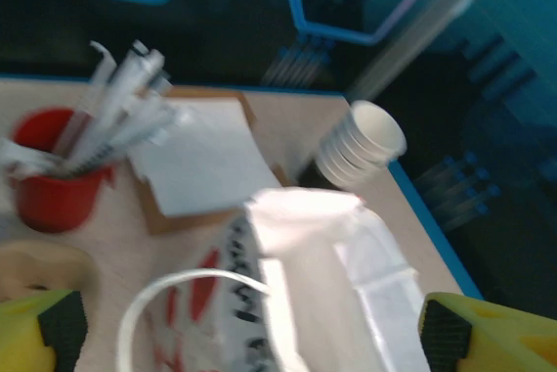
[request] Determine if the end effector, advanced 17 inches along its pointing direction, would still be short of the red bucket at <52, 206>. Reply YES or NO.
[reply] NO.
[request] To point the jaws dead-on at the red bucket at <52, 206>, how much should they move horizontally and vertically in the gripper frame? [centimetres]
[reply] Left 20.3 centimetres, down 13.5 centimetres.
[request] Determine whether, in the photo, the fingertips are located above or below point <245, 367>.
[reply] Above.
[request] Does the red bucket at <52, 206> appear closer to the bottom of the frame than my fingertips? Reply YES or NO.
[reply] NO.
